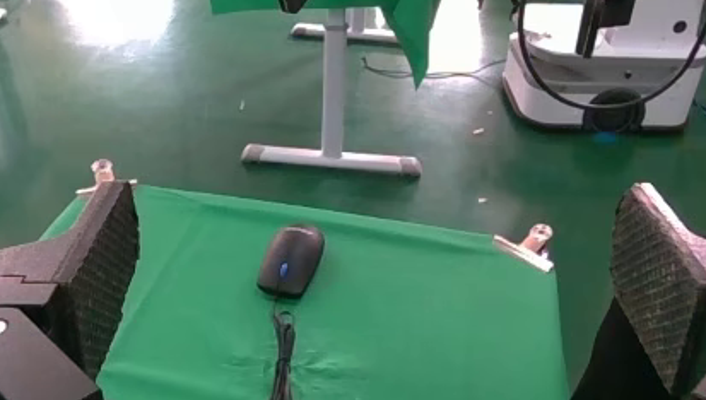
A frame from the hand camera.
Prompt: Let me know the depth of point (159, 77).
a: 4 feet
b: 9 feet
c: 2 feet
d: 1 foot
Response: b

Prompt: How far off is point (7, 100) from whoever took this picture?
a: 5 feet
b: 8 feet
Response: b

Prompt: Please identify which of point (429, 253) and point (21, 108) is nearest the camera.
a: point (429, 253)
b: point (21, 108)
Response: a

